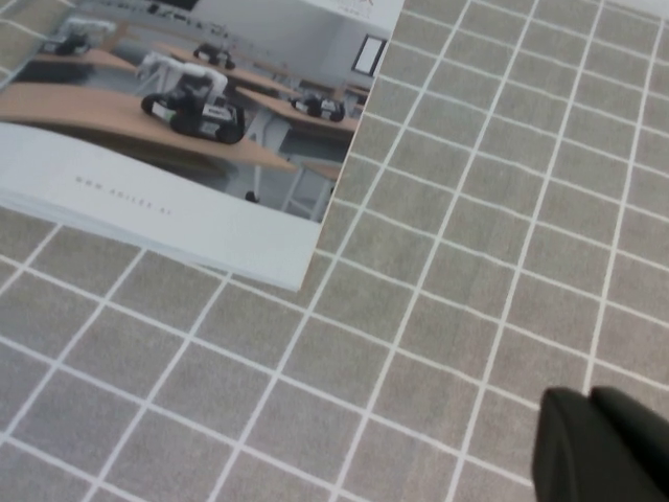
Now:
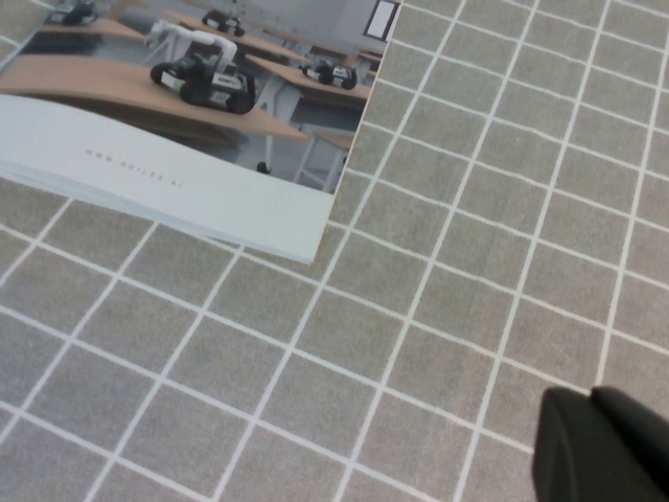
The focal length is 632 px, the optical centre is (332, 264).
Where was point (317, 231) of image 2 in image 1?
[304, 259]
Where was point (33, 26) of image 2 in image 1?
[26, 55]
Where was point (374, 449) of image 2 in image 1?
[359, 475]
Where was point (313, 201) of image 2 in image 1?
[299, 229]
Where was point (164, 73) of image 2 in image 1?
[155, 104]
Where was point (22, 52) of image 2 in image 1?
[14, 80]
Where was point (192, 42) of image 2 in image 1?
[184, 74]
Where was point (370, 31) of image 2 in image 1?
[358, 67]
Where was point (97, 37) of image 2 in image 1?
[89, 67]
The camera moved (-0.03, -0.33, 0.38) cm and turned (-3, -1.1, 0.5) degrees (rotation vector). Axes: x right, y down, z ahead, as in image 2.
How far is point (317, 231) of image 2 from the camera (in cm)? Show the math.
Match in image 1: (304, 259)
Lens distortion: small
Without the rotation = (304, 259) rotated by (3, 1.1, -0.5) degrees = (316, 226)
Parallax in y = 226 - 231 = -5 px, too small to triangulate
Depth by eye ≈ 34.2 cm
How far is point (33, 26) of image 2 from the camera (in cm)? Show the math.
Match in image 1: (26, 55)
Lens distortion: small
Without the rotation = (26, 55) rotated by (3, 1.1, -0.5) degrees = (33, 22)
Parallax in y = 22 - 26 = -4 px, too small to triangulate
Depth by eye ≈ 39.1 cm
